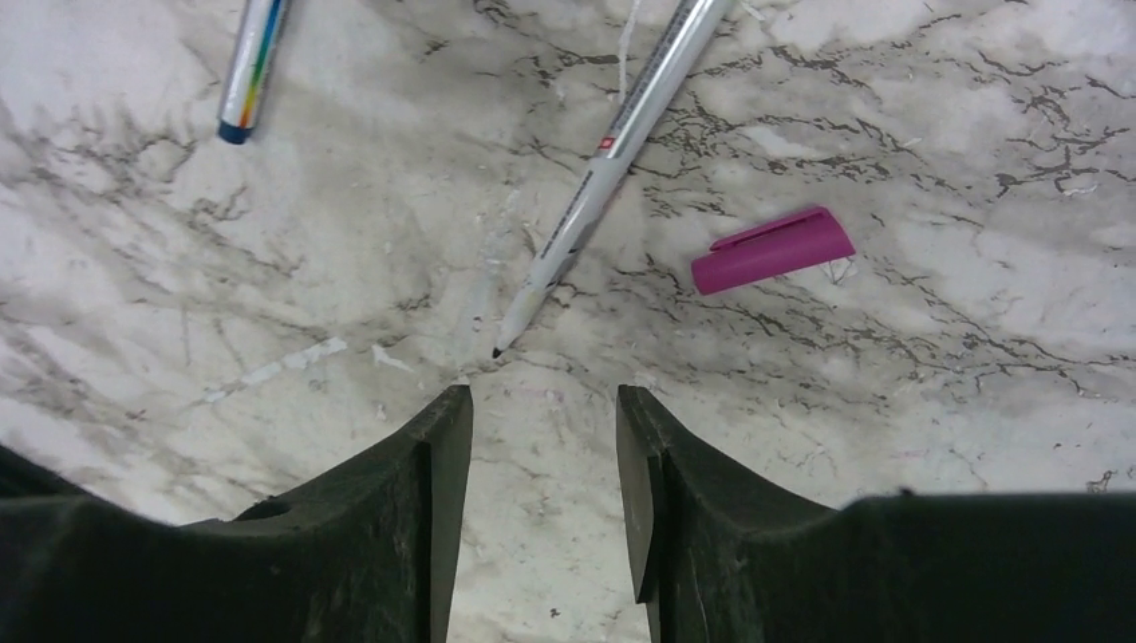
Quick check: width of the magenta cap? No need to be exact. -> 14 mm
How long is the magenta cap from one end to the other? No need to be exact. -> 40 mm
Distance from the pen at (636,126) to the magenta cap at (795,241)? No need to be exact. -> 52 mm
